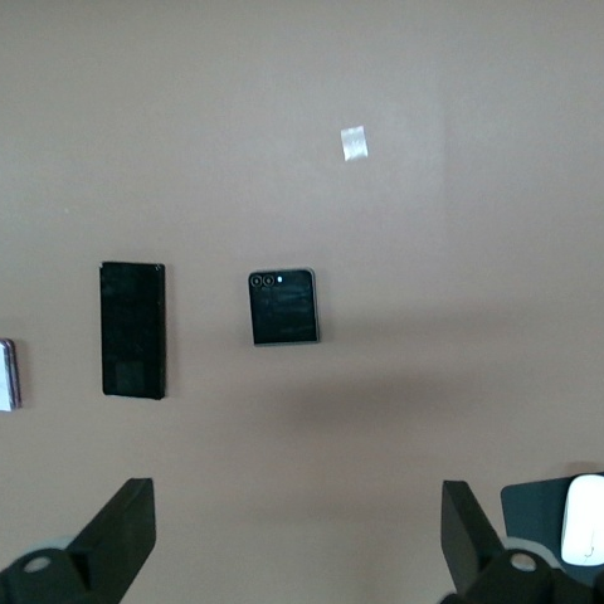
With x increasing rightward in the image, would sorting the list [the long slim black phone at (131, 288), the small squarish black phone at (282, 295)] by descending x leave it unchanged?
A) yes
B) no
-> B
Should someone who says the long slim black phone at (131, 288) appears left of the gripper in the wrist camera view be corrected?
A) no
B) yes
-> A
